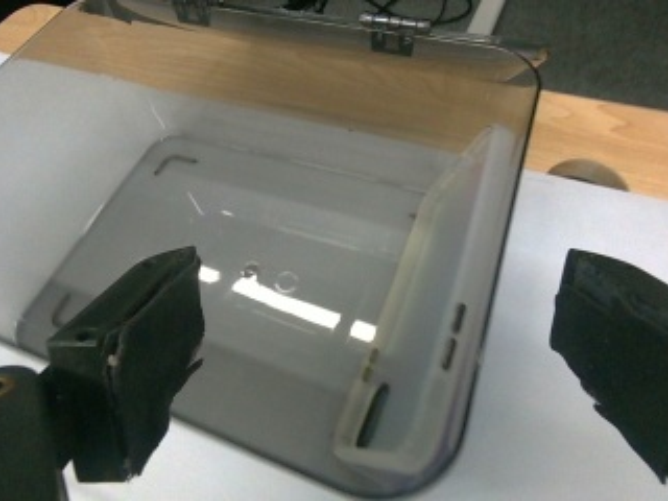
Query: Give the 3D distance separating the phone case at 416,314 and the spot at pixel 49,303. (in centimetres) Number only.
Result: 20.1
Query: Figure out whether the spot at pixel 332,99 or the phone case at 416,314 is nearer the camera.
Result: phone case at 416,314
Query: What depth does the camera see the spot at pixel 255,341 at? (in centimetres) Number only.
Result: 22.9
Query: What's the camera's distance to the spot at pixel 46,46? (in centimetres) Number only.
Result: 22.1
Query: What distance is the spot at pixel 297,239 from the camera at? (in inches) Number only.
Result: 10.2
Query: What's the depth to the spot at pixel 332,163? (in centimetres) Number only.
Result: 28.5
